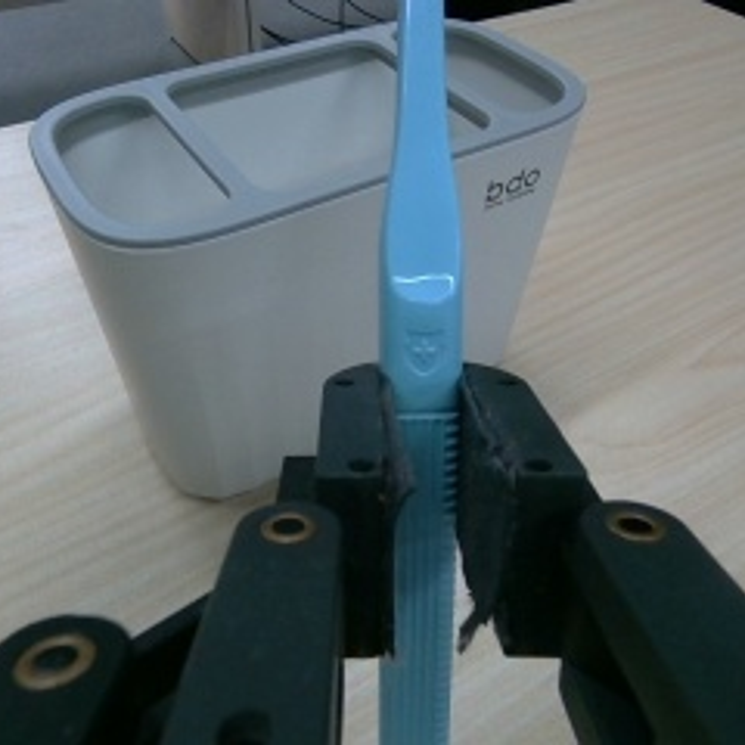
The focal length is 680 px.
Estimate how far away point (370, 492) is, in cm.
7.4
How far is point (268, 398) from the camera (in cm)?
19.6
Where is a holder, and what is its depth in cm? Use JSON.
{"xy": [308, 234], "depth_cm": 15.9}
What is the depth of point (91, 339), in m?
0.277
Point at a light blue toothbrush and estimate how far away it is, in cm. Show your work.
Location: (420, 234)
Edges: (386, 372), (460, 372)
Span in pixels = 460 − 386 = 74 px
True span ≈ 1.0 cm
Depth = focal length × true span ÷ span in pixels = 680 × 1.0 ÷ 74 = 9.2 cm
